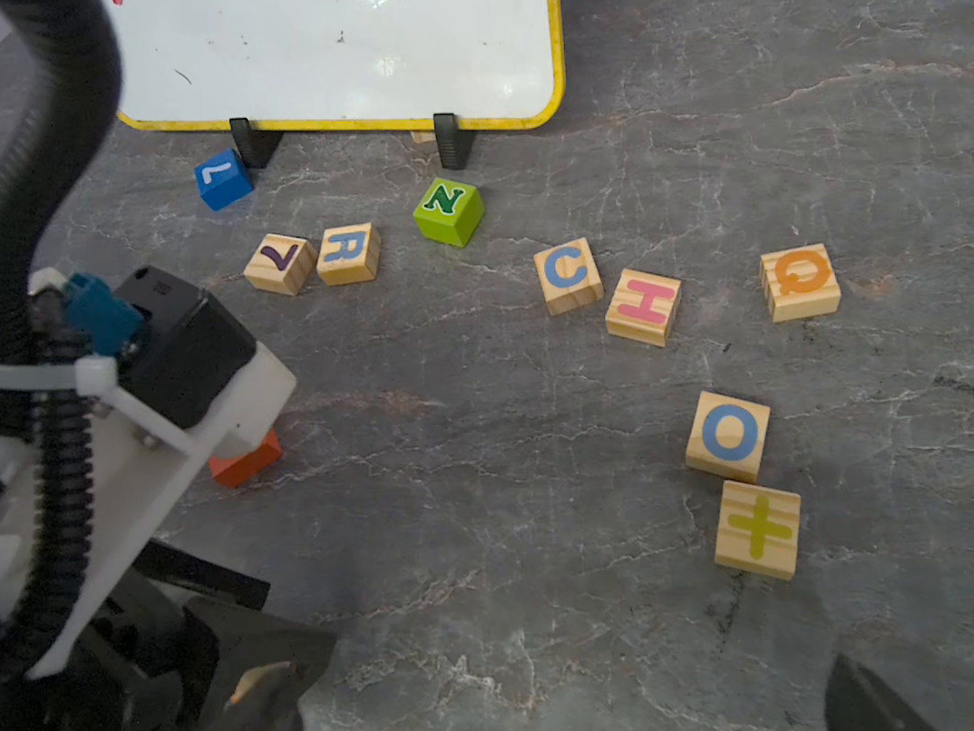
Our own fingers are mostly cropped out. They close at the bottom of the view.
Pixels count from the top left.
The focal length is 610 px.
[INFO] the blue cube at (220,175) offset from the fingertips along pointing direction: 35cm.
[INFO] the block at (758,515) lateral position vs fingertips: Right 8cm.
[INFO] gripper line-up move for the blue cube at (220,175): Left 23cm, up 1cm.
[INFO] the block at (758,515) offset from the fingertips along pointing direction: 13cm.
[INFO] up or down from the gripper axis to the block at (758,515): Down.
